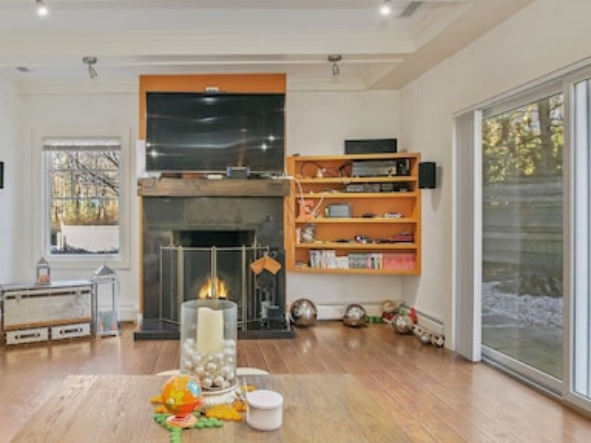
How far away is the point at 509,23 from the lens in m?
3.56

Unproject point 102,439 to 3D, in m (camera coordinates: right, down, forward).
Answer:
(-0.61, 0.68, 1.34)

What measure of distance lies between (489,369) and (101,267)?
3659mm

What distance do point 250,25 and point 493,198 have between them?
243 centimetres

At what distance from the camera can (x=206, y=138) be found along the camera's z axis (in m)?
4.79

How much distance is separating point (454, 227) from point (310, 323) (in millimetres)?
1736

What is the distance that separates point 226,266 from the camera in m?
4.72

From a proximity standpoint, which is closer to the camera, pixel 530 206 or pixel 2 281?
pixel 530 206

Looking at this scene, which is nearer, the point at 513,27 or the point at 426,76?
the point at 513,27

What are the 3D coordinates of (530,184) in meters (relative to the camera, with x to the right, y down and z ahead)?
(1.65, -0.26, 3.60)

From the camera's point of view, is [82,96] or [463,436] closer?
[463,436]

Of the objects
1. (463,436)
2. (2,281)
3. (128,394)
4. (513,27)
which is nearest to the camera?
(128,394)

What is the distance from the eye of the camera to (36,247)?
15.8 ft

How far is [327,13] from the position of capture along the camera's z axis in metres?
3.61

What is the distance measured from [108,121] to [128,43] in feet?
4.91

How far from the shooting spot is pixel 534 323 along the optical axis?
3571 millimetres

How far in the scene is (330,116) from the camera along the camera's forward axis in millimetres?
5341

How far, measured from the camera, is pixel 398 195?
500 centimetres

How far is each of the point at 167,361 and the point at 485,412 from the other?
7.47 feet

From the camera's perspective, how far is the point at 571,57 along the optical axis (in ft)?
9.79

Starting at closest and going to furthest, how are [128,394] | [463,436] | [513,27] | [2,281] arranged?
[128,394] → [463,436] → [513,27] → [2,281]

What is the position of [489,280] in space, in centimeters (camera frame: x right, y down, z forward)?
(157, 49, 405)

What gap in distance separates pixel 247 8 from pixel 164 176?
80.8 inches
